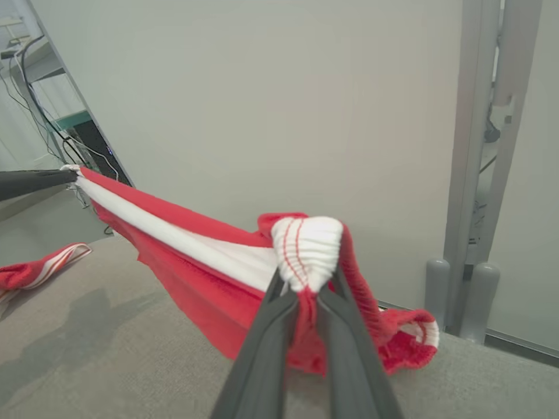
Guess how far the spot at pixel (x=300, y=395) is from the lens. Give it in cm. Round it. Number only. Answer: 24
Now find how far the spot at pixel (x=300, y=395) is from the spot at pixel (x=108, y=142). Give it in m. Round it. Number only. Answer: 0.97
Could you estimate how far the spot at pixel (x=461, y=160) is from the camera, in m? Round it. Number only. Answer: 0.36
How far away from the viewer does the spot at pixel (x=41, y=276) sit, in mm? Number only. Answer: 470
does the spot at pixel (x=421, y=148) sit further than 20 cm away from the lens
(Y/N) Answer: Y.
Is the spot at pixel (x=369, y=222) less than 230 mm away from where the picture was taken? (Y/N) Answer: N.
